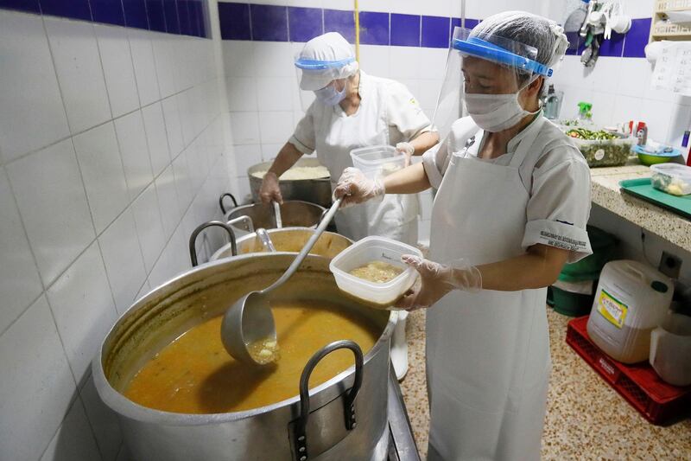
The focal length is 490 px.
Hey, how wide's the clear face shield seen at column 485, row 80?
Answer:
0.25 m
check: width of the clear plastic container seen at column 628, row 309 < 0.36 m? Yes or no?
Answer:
Yes
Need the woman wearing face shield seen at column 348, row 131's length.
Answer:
1.28 m
